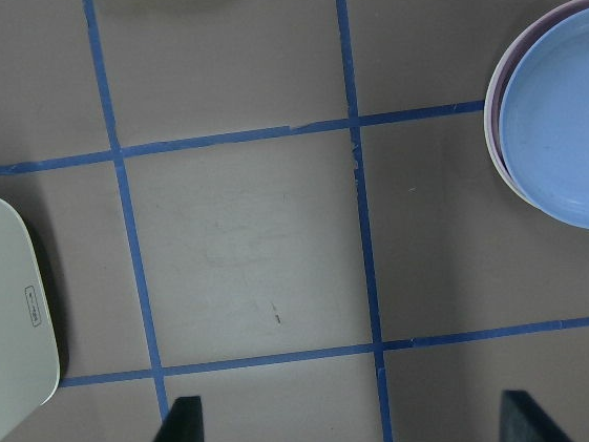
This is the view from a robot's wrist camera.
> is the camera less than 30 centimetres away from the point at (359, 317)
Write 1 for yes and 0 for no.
0
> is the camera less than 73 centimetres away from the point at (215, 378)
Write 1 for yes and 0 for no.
1
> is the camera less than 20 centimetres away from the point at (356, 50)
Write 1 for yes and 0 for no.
0
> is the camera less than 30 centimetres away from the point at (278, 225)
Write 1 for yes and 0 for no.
0
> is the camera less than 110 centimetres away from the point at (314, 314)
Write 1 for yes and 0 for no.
1
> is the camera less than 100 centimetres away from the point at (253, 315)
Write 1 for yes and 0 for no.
1
